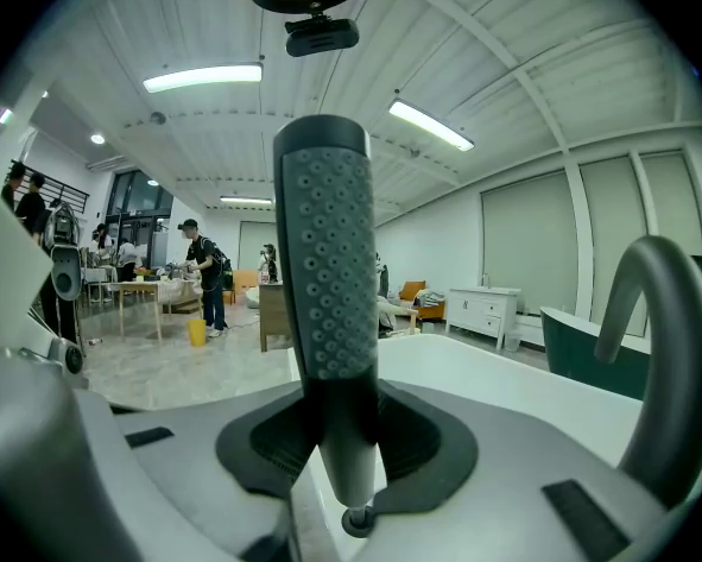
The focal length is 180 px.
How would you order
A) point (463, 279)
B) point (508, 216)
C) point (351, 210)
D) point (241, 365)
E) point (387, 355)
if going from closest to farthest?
1. point (351, 210)
2. point (387, 355)
3. point (241, 365)
4. point (508, 216)
5. point (463, 279)

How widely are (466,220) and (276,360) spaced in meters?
3.880

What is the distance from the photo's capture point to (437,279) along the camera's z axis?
373.3 cm

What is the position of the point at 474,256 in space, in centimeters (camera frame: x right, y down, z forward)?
(227.6, -48.0, 294.0)

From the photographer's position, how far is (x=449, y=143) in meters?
2.149

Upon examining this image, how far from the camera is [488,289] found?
2202 mm

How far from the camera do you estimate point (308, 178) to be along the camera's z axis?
0.052 metres

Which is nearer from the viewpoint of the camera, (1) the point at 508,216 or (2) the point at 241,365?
(2) the point at 241,365

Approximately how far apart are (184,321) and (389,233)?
5527mm

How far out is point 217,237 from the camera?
4501mm

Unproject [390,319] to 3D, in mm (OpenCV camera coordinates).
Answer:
(352, 339, 1562)

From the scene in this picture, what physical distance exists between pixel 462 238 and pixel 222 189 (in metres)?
5.382

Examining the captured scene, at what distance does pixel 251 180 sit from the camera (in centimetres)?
339.4

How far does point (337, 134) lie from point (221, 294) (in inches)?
110.00

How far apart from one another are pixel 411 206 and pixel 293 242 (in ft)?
16.132

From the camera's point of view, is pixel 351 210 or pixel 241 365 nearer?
pixel 351 210

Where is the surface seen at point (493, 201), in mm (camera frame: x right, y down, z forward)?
(2516, -1436, 2572)

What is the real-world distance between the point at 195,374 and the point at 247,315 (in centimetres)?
245.8

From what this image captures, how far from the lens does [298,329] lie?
5.9cm

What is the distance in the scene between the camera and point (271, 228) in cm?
496.3

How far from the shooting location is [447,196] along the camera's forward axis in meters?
3.458

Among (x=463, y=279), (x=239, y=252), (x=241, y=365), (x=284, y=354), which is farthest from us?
(x=239, y=252)

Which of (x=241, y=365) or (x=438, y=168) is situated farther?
(x=438, y=168)
